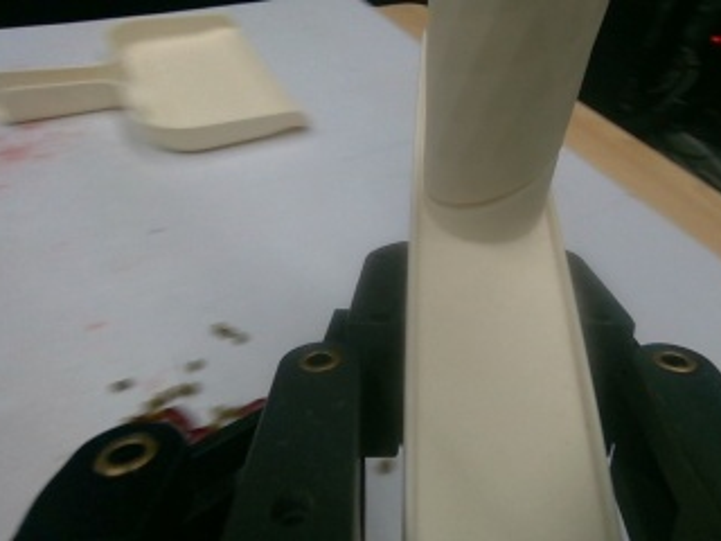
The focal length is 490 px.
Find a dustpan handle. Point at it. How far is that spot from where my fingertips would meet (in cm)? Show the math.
Where the fingertips would meet: pixel (467, 308), depth ≈ 11.2 cm
Dustpan handle: pixel (34, 95), depth ≈ 30.1 cm
Ahead = object depth - fingertip depth = 30.1 - 11.2 = 18.9 cm
Right of the fingertips ≈ -25.3 cm
Down from the fingertips ≈ -11.8 cm
Total distance = √(ahead² + right² + down²) = √(18.9² + (-25.3)² + (-11.8)²) = 33.7 cm
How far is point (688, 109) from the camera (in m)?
1.65
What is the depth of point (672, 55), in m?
1.51
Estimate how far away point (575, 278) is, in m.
0.09
